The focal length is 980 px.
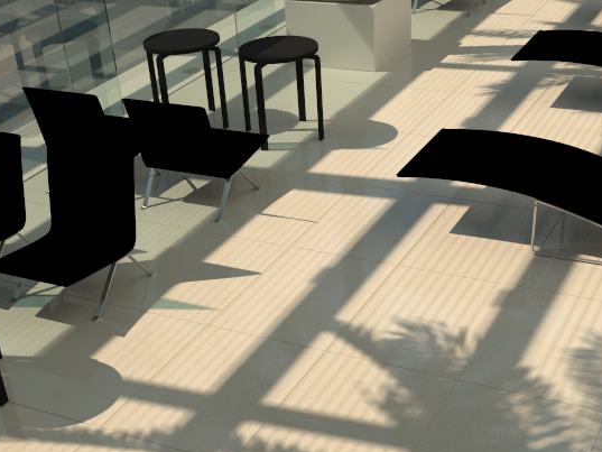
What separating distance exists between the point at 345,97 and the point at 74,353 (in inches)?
186

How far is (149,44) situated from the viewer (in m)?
8.97

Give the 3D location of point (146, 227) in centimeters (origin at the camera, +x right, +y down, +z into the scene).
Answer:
(-116, 2, 744)

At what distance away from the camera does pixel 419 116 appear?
9183 mm

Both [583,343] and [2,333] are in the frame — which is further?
[2,333]

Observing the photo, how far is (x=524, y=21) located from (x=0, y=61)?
6.19m

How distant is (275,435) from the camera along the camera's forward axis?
16.6 feet

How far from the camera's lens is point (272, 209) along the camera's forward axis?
7590 mm

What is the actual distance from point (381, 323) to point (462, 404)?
3.13 ft

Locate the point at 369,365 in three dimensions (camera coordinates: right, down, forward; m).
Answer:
(0.39, 0.80, 5.59)

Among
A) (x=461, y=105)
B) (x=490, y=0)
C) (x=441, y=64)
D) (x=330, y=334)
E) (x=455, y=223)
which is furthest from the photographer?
(x=490, y=0)

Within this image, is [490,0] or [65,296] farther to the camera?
[490,0]

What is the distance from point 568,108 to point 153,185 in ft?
12.5

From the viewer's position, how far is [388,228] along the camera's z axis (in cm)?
717

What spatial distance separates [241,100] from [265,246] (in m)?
3.18

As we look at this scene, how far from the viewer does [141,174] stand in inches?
330

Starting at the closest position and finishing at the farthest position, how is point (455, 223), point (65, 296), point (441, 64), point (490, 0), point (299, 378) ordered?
1. point (299, 378)
2. point (65, 296)
3. point (455, 223)
4. point (441, 64)
5. point (490, 0)

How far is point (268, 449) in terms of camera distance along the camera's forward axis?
195 inches

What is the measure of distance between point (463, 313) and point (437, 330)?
0.25 m

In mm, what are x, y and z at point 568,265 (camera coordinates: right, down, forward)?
(1766, 264, 6509)

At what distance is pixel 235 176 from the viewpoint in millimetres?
8200

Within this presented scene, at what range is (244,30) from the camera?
1115 centimetres

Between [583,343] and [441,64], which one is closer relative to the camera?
[583,343]
